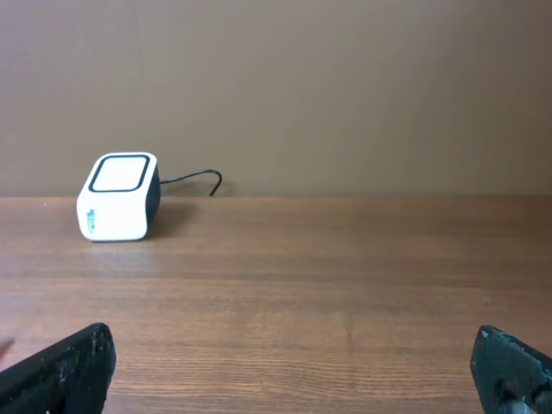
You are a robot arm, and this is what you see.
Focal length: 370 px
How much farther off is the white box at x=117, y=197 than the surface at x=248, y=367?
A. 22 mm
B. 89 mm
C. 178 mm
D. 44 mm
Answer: C
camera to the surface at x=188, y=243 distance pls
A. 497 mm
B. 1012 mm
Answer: A
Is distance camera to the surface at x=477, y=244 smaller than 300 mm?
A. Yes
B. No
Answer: B
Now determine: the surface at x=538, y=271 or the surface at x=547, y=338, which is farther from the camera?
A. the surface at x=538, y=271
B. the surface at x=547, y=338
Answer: A
